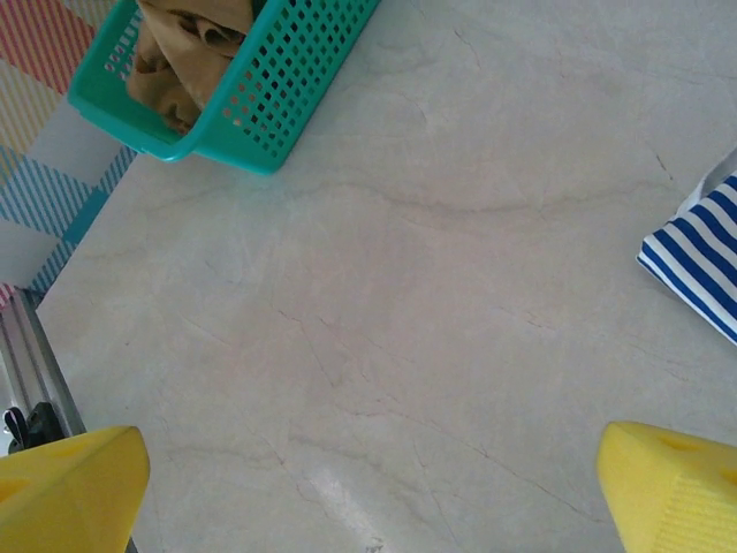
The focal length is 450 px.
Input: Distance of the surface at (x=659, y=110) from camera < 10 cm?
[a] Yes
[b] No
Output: [b] No
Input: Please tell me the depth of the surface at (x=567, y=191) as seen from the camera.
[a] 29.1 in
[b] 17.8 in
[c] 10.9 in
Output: [c] 10.9 in
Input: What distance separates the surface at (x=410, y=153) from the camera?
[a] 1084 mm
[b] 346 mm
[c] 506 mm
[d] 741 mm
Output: [b] 346 mm
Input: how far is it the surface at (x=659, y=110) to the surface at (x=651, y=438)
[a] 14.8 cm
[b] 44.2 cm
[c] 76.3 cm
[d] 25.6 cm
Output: [d] 25.6 cm
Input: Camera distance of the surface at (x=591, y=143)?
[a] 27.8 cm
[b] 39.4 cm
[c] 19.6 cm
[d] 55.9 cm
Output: [a] 27.8 cm
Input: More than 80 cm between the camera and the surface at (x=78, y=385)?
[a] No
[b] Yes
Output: [a] No
